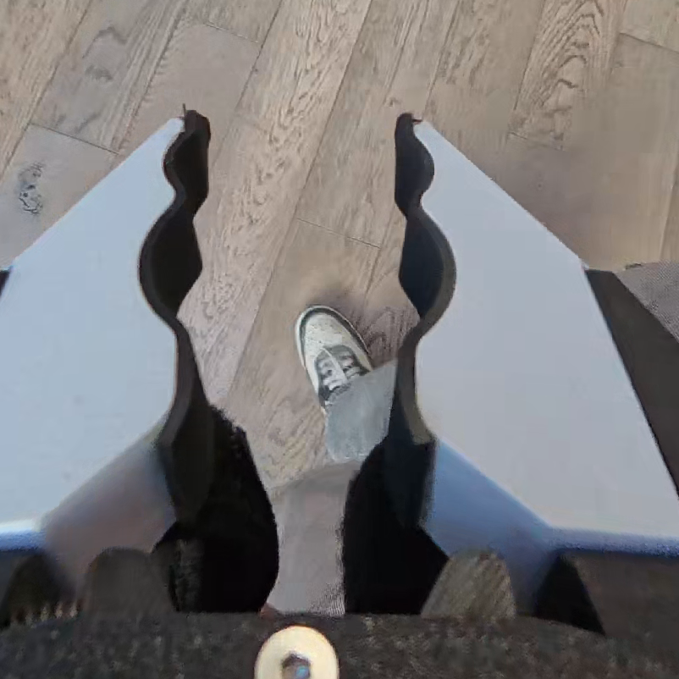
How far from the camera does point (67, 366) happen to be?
0.080 meters

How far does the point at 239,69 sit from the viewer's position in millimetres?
1199

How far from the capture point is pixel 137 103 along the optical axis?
1165mm

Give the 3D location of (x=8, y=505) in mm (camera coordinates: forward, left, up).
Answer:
(68, 32, -15)

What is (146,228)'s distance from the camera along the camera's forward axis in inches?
3.90

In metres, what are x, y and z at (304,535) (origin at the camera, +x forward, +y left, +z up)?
(0.382, 0.021, -0.094)

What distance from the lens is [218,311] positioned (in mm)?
1163

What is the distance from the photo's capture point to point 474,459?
7.4 centimetres

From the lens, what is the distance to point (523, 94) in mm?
1282

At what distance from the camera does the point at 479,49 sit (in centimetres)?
127.5

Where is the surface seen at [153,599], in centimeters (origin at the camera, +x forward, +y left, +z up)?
(6.2, 1.6, -2.1)

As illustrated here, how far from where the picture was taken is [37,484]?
0.070 meters
